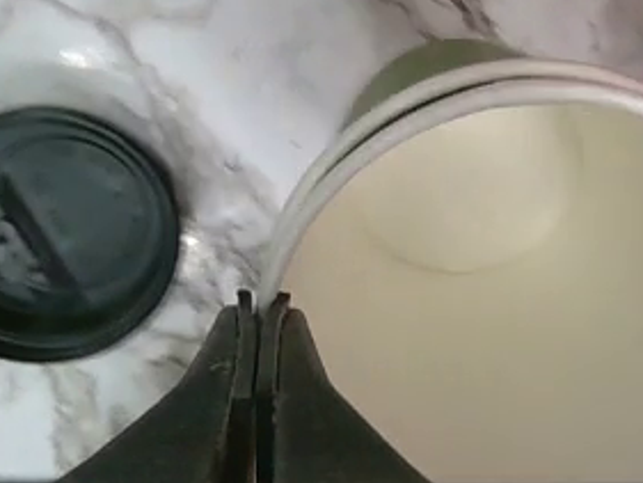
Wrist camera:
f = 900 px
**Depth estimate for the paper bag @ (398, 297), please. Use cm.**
Not in this picture

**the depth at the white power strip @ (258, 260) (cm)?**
Can't see any white power strip

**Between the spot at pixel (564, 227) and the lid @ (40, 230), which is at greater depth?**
The lid @ (40, 230)

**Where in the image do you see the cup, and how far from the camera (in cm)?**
(550, 275), 20.0 cm

